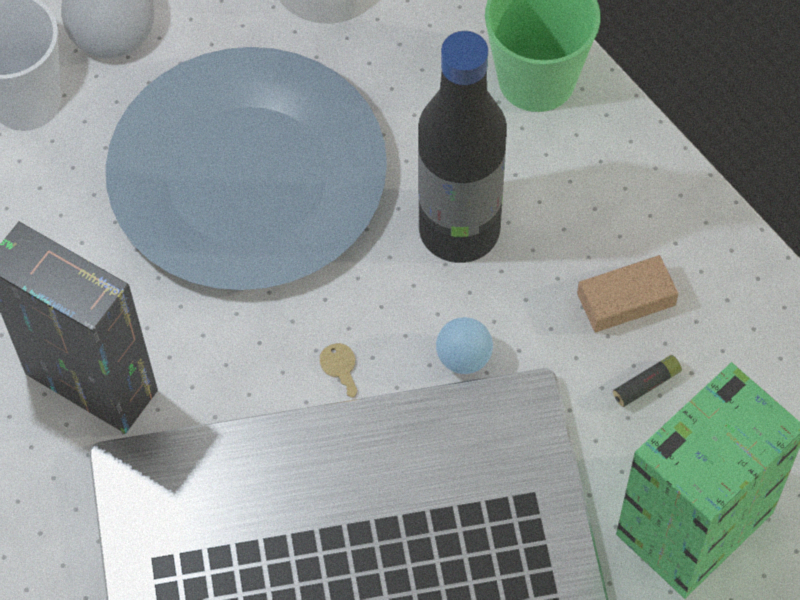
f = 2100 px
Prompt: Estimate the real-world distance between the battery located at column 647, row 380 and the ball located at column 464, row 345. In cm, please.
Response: Best guess: 13 cm.

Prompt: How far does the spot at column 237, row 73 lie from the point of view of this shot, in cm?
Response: Estimated at 158 cm.

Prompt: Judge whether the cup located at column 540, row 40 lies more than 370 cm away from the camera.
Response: No.

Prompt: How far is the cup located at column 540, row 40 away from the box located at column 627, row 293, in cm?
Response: I get 23 cm.

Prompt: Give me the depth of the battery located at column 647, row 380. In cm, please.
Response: It's 146 cm away.

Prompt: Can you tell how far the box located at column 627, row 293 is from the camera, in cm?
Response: 149 cm from the camera.

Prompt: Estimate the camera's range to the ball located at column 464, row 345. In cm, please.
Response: 145 cm, roughly.

